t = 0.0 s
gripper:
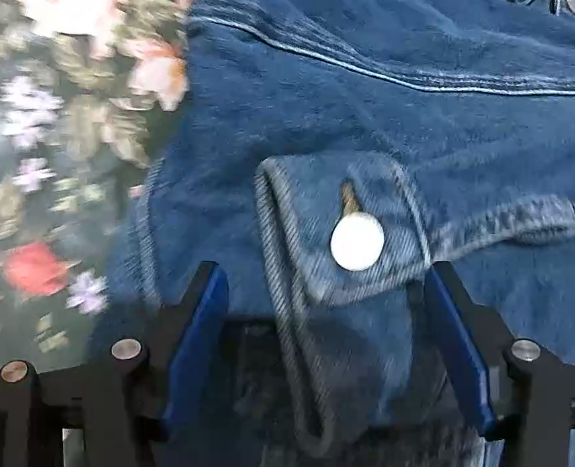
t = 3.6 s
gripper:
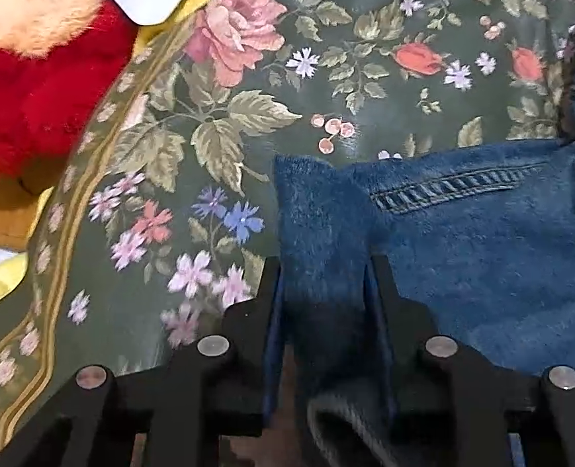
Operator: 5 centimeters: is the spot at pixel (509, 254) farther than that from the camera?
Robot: Yes
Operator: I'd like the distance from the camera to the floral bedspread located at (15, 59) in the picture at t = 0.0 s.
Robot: I'd say 12.6 centimeters.
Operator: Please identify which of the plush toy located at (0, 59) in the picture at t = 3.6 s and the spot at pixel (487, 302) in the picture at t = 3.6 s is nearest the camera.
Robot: The nearer one is the spot at pixel (487, 302) in the picture at t = 3.6 s.
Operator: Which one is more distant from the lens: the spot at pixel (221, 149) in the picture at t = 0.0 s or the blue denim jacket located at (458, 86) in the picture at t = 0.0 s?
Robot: That's the blue denim jacket located at (458, 86) in the picture at t = 0.0 s.
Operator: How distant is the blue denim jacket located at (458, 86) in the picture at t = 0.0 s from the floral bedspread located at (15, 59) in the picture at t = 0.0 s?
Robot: Looks like 19.7 centimeters.
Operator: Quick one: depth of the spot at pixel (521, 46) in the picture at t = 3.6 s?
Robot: Somewhere near 17.2 centimeters.
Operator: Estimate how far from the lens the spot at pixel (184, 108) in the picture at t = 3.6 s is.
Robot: Around 16.1 centimeters.
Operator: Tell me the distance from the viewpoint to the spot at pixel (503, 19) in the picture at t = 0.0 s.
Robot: About 18.0 centimeters from the camera.
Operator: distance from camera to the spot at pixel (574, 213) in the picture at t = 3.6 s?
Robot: 13.4 centimeters, roughly.
